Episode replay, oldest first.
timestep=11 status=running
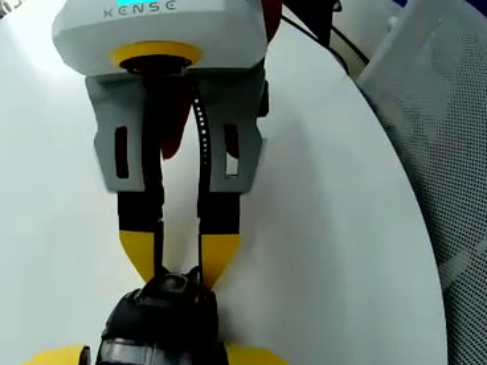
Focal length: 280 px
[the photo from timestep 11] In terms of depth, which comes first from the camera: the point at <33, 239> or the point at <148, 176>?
the point at <148, 176>
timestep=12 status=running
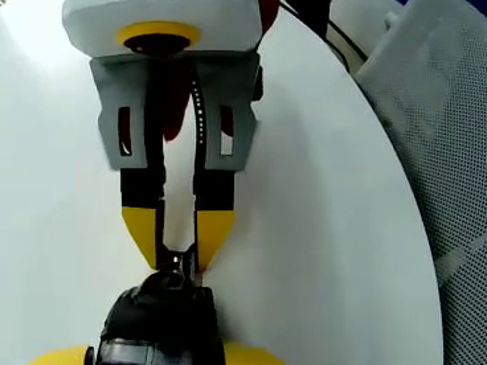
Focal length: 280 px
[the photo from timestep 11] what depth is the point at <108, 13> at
6.0 centimetres
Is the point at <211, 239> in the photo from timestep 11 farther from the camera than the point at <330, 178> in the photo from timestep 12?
no
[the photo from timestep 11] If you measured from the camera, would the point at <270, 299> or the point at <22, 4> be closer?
the point at <270, 299>
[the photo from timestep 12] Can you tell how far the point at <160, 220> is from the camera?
16.1 centimetres
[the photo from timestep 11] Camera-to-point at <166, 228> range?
19.0 centimetres
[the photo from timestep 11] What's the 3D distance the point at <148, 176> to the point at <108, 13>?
9.7 centimetres
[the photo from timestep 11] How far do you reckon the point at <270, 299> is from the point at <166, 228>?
8.7 centimetres
